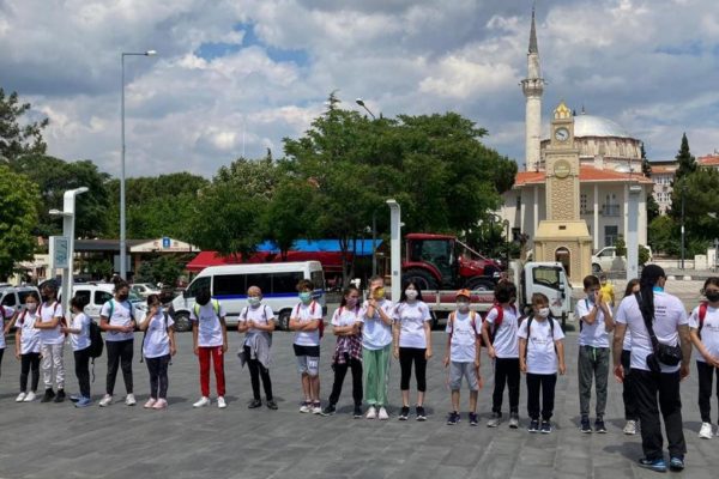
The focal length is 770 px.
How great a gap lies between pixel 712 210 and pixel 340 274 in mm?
42073

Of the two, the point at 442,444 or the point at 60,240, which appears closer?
the point at 442,444

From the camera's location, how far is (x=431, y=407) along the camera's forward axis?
407 inches

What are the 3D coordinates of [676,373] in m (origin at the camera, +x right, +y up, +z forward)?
(2.84, -1.20, 6.91)

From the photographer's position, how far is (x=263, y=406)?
10.4 metres

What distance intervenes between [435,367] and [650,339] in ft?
27.3

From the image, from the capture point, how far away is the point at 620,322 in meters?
7.20

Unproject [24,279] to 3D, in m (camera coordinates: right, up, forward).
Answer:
(-18.94, -2.27, 43.59)

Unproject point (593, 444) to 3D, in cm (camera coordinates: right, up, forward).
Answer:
(245, -215, 805)

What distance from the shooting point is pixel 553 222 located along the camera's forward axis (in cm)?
5662

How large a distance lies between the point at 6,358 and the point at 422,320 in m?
12.0

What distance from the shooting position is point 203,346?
10344 millimetres

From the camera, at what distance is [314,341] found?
9695 millimetres

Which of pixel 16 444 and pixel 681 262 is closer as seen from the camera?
pixel 16 444

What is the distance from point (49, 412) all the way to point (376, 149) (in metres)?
27.3

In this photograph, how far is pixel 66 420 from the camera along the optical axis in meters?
9.50

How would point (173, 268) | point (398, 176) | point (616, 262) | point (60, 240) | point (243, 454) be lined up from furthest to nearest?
point (616, 262)
point (173, 268)
point (398, 176)
point (60, 240)
point (243, 454)

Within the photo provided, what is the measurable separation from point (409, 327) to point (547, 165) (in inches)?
2011

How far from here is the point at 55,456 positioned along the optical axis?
7609 millimetres

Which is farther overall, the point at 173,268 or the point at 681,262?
the point at 681,262

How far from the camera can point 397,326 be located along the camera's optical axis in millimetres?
9328

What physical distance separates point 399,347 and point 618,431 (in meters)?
2.66

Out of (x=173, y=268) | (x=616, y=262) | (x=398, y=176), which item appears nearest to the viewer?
(x=398, y=176)
